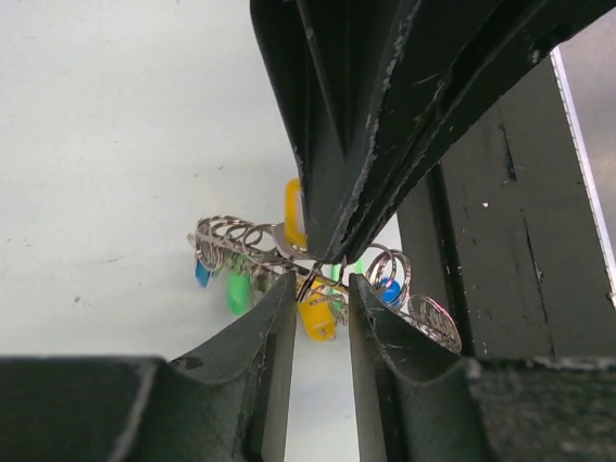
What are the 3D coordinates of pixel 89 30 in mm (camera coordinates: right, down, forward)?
(-190, -174, 374)

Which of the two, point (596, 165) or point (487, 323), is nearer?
point (487, 323)

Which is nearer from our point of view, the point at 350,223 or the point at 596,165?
the point at 350,223

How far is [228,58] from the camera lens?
1.208ft

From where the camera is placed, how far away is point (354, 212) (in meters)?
0.114

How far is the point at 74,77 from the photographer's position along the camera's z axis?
1.195 ft

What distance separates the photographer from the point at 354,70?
101 mm

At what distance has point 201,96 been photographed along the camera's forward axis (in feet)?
1.184

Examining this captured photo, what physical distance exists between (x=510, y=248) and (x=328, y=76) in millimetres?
281

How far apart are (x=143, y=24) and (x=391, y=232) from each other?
281 millimetres

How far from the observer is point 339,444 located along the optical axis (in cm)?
30.2

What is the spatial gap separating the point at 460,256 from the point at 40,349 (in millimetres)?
324

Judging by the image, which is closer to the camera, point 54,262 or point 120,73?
point 54,262

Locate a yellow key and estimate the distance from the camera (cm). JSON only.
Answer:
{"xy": [292, 217], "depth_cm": 15.5}

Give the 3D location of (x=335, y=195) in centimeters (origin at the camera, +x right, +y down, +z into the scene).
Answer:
(0.8, -1.0, 11.7)

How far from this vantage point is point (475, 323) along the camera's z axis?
1.051 feet

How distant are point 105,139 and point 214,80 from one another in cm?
10.2

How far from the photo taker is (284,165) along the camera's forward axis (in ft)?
1.144
